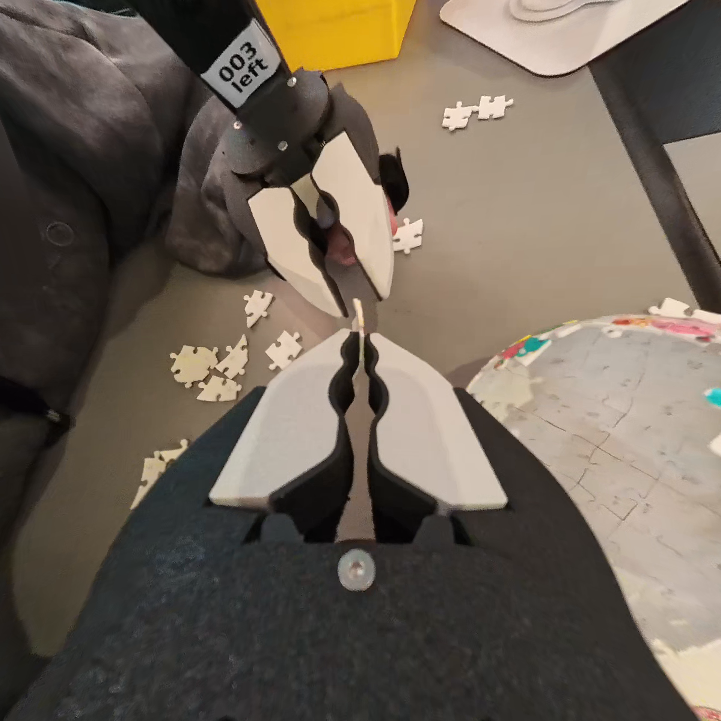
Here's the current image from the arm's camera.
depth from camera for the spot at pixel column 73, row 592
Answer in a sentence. The camera is 24.2 centimetres from the spot at pixel column 73, row 592.
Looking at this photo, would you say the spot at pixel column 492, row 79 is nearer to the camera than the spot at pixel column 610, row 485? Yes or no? no
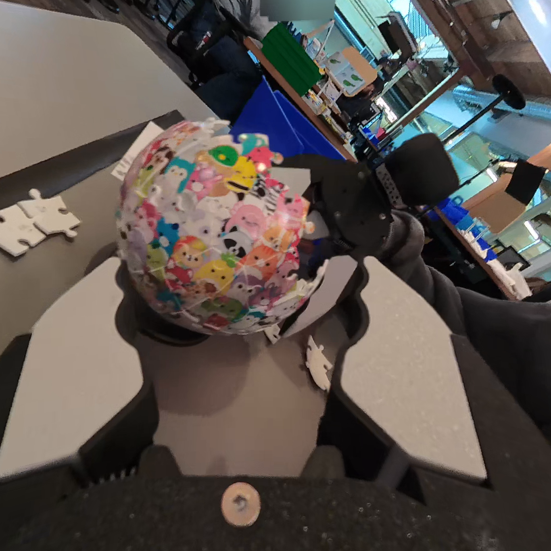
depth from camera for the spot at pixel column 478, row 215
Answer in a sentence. The camera is 253.8 centimetres from the spot at pixel column 478, row 215.
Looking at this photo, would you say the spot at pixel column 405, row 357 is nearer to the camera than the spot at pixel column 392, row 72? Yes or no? yes
